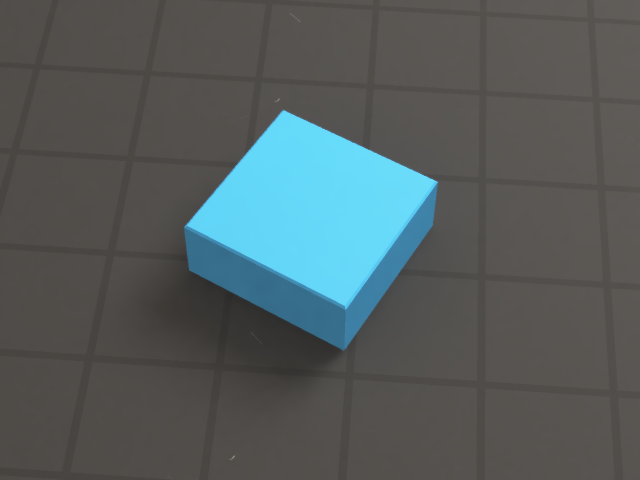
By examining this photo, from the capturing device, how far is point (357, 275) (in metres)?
0.46

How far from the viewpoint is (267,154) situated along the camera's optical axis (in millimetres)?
491

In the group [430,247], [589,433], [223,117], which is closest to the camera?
[589,433]

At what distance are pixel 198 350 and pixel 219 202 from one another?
5.2cm

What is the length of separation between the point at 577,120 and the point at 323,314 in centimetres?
14.4

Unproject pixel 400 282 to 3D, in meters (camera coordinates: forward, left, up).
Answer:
(0.491, -0.029, -0.015)

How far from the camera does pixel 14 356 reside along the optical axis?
1.547 feet

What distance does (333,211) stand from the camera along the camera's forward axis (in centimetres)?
47.6

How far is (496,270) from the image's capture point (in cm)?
49.4

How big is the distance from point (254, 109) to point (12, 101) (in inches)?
3.76

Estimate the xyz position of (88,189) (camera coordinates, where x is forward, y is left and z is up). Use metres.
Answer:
(0.515, 0.087, 0.019)

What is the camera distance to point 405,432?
0.46 meters

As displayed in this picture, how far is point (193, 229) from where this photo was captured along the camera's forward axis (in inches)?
18.54

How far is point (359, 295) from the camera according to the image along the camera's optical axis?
18.09 inches

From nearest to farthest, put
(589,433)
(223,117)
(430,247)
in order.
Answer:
1. (589,433)
2. (430,247)
3. (223,117)

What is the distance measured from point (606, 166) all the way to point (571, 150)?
0.58 inches

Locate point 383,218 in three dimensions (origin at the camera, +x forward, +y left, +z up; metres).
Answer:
(0.474, -0.022, 0.007)

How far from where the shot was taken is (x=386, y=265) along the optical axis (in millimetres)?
473

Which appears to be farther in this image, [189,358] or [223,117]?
[223,117]

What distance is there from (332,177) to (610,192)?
10.9 centimetres

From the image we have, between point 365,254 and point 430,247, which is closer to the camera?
point 365,254

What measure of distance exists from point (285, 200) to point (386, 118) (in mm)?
78
